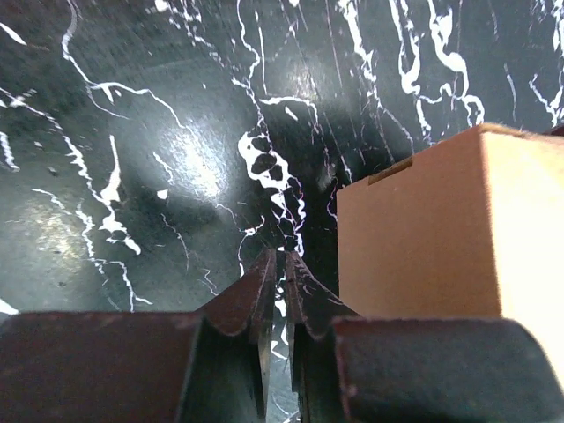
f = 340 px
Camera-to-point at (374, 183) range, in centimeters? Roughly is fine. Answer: Somewhere near 15 centimetres.
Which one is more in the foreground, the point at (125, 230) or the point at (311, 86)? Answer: The point at (125, 230) is closest.
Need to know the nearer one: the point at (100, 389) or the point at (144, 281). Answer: That's the point at (100, 389).
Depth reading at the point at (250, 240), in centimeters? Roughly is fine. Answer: 22 centimetres.
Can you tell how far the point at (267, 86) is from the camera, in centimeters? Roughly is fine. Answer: The point at (267, 86) sits about 20 centimetres away.
